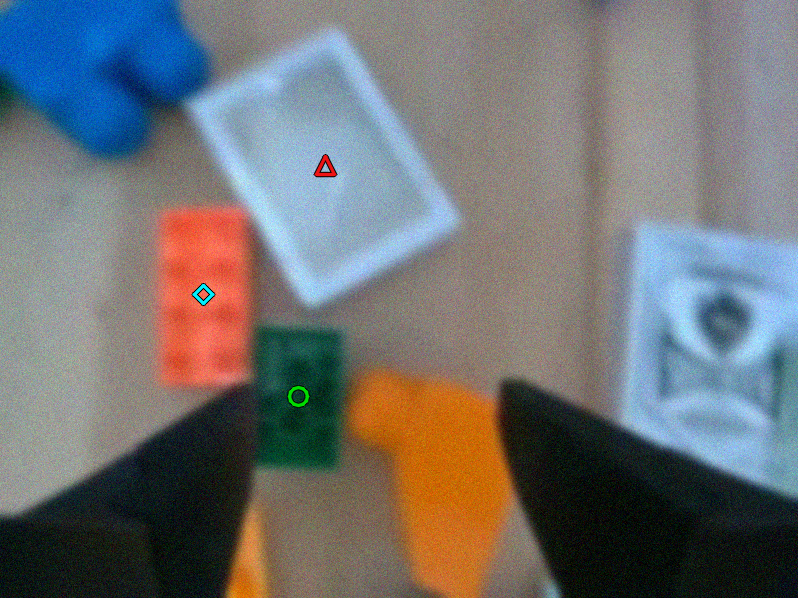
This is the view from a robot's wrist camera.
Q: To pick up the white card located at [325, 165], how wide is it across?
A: 6.5 cm
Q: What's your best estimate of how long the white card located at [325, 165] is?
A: 9.3 cm
